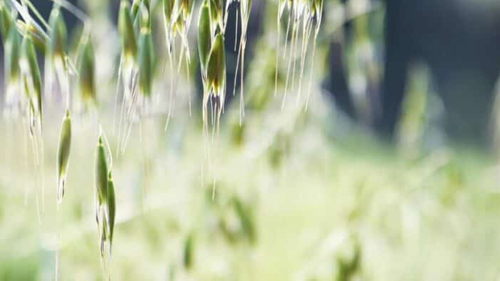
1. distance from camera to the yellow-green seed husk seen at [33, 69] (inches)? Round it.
~14 inches
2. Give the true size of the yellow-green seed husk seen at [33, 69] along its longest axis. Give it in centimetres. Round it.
~2 centimetres
